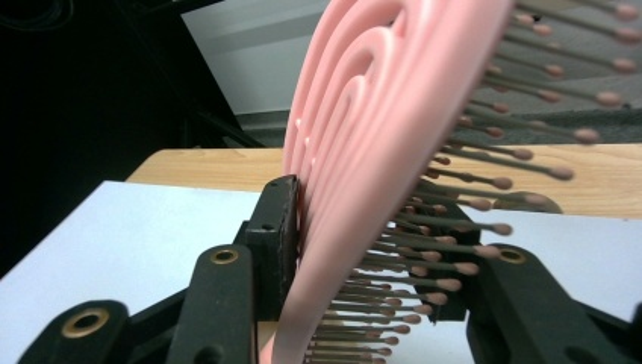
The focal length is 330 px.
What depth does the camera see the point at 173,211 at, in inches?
15.2 inches.
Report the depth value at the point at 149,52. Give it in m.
1.227 meters.
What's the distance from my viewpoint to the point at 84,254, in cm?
38.4 centimeters.
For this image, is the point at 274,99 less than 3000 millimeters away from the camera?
Yes.
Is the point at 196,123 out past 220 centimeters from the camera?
No.
